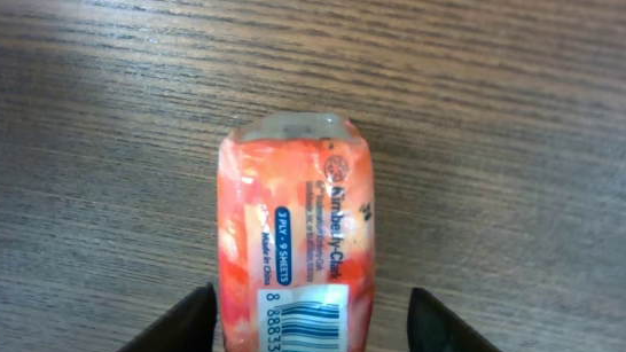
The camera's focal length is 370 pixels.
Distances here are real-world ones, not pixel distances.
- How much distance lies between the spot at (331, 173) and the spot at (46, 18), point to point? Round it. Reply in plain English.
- That's roughly 11 centimetres.
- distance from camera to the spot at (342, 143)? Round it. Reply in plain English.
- Roughly 6 centimetres from the viewpoint.
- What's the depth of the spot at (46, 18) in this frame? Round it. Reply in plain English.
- 11 centimetres or so.
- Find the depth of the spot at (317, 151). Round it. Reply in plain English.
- Around 6 centimetres.
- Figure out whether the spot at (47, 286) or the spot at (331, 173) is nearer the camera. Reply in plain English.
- It's the spot at (331, 173).
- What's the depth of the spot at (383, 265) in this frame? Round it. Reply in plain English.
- About 12 centimetres.
